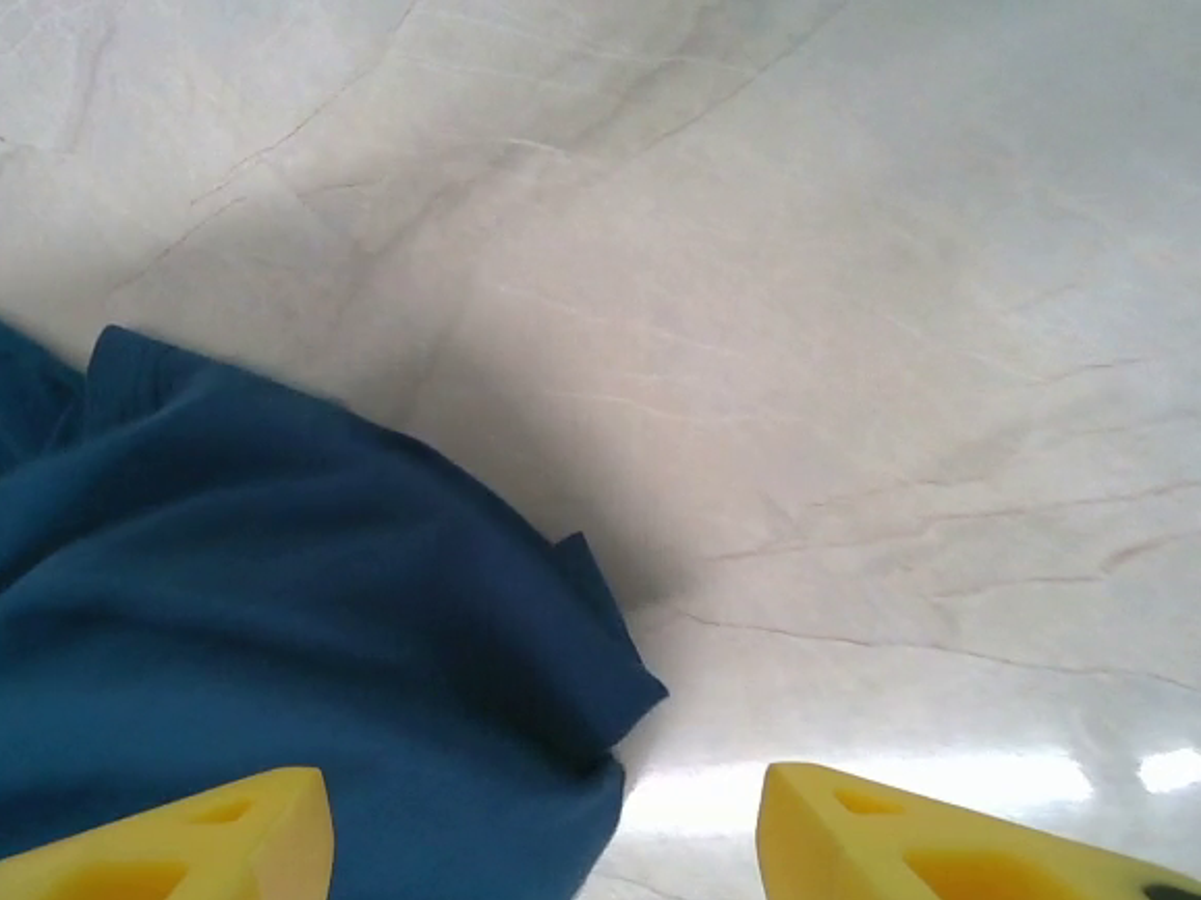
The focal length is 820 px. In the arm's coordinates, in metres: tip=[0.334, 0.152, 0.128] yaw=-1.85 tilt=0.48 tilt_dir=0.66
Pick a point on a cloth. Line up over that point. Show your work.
Cloth: pixel (179, 579)
Where the gripper would land: (723, 562)
Gap right in the image: about -0.117 m
Gap up in the image: about -0.001 m
Image right, in the arm's axes = (cos(yaw), sin(yaw)) = (cos(-1.85), sin(-1.85)) = (-0.276, -0.961)
Image up, in the arm's axes = (-sin(yaw), cos(yaw)) = (0.961, -0.276)
Move = gap right * image right + gap up * image up = -0.117 * (-0.276, -0.961) + (-0.001) * (0.961, -0.276) = (0.031, 0.113) m
New position = tip + move = (0.334, 0.152) + (0.031, 0.113) = (0.365, 0.265) m
Distance to move = sqrt(0.031^2 + 0.113^2) = 0.117 m
Lined up before the move (within 0.02 m)? 0.117 >= 0.02, so no
